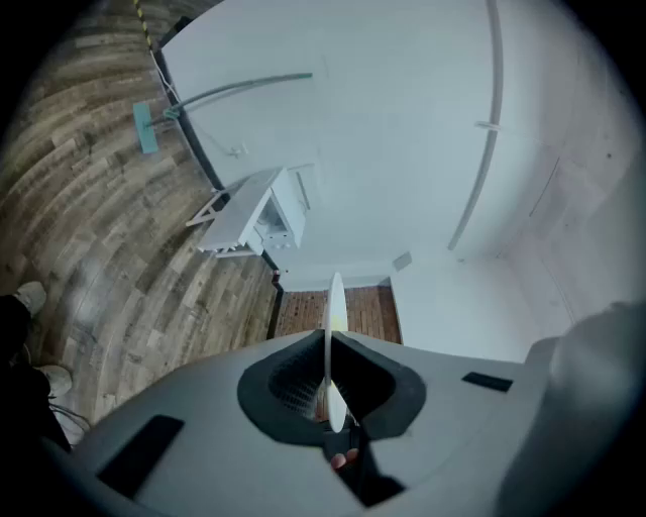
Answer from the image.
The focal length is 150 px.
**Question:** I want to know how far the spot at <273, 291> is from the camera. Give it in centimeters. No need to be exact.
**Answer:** 183 centimeters

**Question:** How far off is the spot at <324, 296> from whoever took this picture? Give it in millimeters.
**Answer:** 1758 millimeters

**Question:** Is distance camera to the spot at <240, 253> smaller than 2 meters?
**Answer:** yes

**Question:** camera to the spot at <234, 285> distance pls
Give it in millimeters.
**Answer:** 1228 millimeters

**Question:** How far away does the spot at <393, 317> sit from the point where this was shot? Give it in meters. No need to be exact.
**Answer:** 1.43 meters

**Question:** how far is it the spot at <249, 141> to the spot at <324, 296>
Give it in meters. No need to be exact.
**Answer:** 1.62 meters

